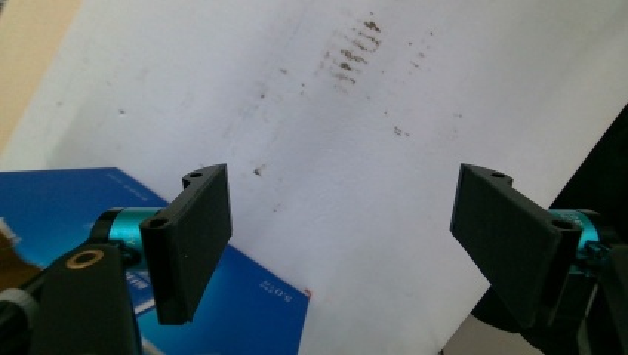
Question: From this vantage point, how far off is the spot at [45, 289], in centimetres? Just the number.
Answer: 5.5

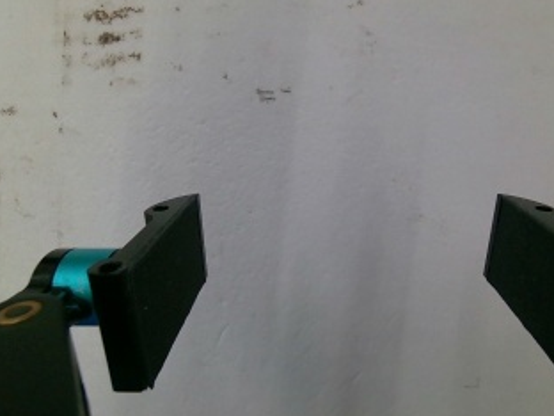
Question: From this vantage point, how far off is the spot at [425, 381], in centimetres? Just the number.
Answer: 17.3

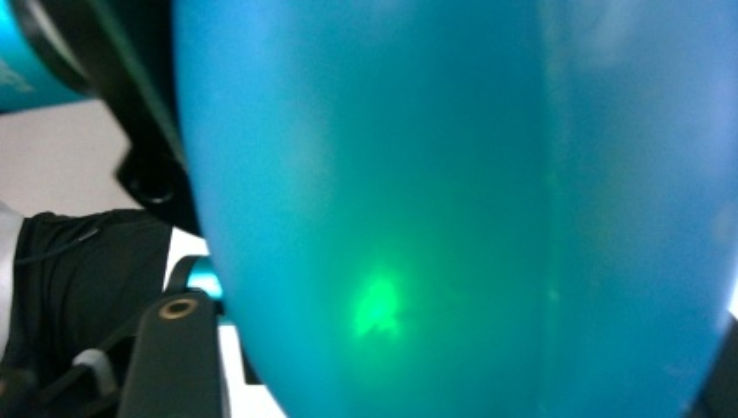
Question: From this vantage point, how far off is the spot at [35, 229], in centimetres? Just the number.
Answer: 40.1

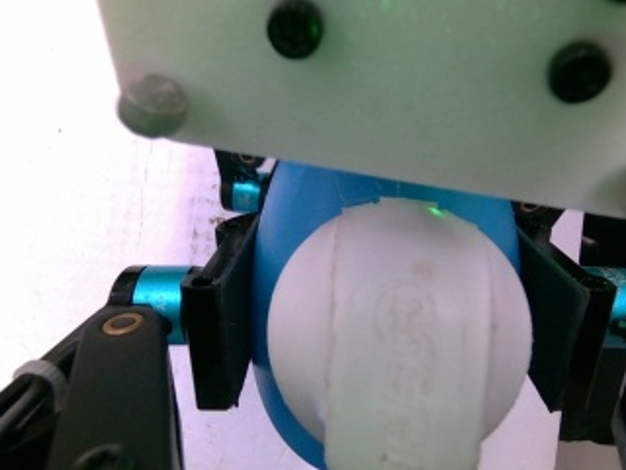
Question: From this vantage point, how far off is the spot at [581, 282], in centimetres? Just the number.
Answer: 7.4

